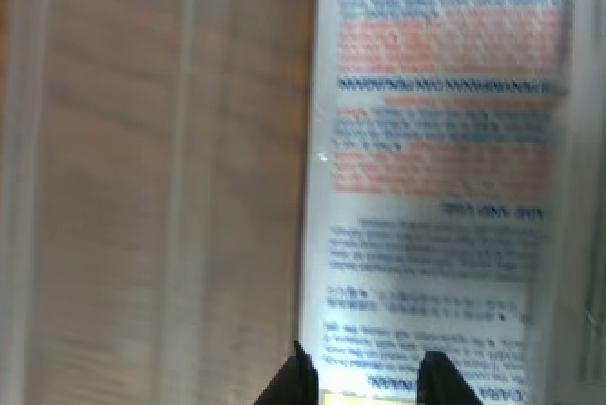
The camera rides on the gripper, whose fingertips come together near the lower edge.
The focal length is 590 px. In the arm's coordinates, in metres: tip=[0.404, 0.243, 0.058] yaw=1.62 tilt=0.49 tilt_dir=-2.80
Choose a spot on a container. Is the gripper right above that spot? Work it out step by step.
Container: pixel (144, 315)
Where the gripper would land: (405, 320)
Error right in the image ≈ -0.078 m
Error up in the image ≈ -0.001 m
Image right, in the arm's axes = (cos(yaw), sin(yaw)) = (cos(1.62), sin(1.62)) = (-0.049, 0.999)
Image up, in the arm's axes = (-sin(yaw), cos(yaw)) = (-0.999, -0.049)
Move = error right × image right + error up × image up = -0.078 × (-0.049, 0.999) + (-0.001) × (-0.999, -0.049) = (0.005, -0.078) m
Goal = tip + move = (0.404, 0.243) + (0.005, -0.078) = (0.409, 0.165) m
Distance to move = √(0.005² + (-0.078)²) = 0.078 m
Lined up (within 0.02 m)? 0.078 ≥ 0.02, so no
